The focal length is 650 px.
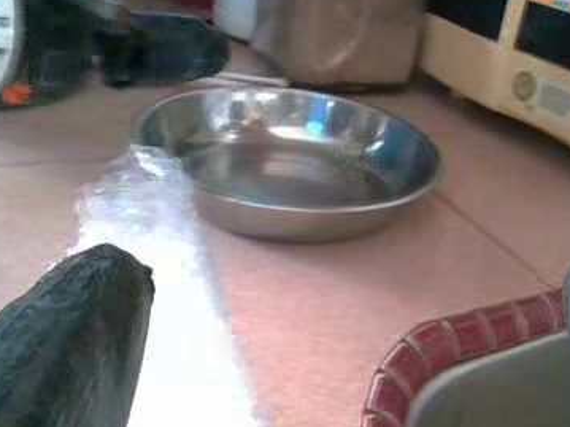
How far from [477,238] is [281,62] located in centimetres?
26.7

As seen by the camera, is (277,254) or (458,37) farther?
(458,37)

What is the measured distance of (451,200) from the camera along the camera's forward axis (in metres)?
0.355

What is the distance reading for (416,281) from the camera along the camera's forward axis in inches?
11.14

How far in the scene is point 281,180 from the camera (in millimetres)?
354

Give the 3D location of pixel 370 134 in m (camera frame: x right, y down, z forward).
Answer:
(0.052, -0.048, 0.387)

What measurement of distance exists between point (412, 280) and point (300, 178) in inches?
3.96

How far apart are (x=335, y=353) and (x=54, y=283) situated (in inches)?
6.62

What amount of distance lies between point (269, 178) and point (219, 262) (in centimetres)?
8.4

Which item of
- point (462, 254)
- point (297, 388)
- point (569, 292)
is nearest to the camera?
point (569, 292)

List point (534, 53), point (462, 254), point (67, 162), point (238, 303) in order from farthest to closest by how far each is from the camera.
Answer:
1. point (534, 53)
2. point (67, 162)
3. point (462, 254)
4. point (238, 303)

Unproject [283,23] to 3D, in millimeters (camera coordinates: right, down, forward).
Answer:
(-1, -152, 522)

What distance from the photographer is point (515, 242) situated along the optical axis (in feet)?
1.051

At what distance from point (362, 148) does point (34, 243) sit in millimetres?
192

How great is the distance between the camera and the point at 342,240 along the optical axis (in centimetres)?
30.7

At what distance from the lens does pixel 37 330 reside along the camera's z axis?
0.227 feet

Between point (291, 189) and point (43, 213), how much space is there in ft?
0.405

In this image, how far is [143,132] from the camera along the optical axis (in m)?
0.353

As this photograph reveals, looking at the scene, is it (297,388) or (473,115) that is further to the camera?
(473,115)

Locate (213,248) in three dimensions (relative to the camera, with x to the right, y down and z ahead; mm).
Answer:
(-32, 16, 293)

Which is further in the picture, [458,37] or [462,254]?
[458,37]

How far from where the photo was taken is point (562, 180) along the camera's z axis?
1.273 feet

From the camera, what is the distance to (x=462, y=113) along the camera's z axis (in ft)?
1.570
